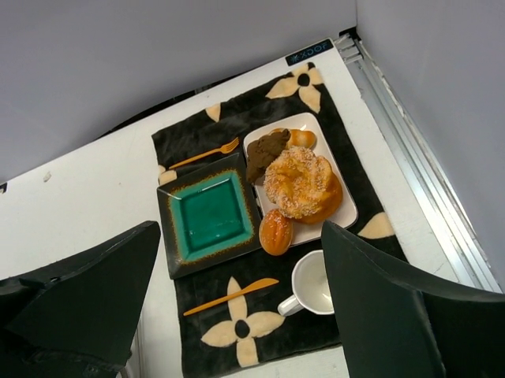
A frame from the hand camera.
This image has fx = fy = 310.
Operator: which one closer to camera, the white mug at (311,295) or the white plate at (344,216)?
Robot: white mug
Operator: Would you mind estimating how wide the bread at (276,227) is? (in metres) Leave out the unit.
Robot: 0.061
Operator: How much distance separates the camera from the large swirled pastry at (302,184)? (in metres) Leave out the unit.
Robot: 0.504
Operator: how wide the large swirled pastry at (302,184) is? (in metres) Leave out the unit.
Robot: 0.128
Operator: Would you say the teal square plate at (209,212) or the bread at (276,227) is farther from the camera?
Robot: teal square plate
